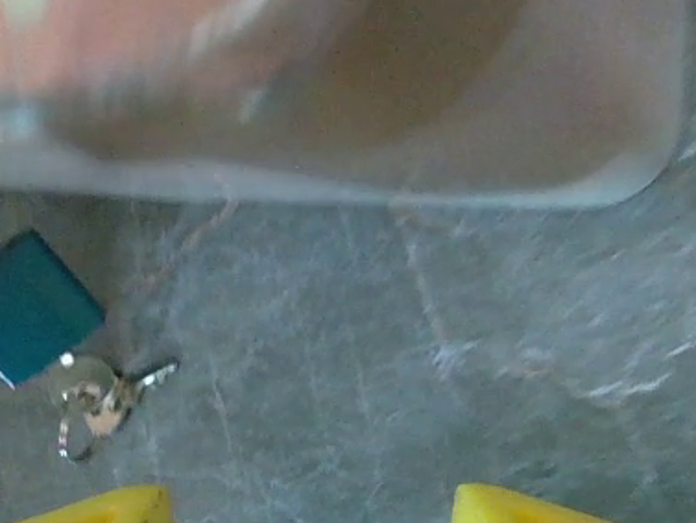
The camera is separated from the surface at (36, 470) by 17.7 centimeters.
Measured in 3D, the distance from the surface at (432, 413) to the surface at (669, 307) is 4.0 centimeters.
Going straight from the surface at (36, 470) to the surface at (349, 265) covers 10.5 centimeters.
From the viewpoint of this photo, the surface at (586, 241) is 10.8 centimeters away.
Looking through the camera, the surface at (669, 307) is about 10.2 centimeters away.
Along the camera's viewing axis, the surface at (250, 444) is 14.1 centimeters out.
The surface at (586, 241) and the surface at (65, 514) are 7.9 centimeters apart.
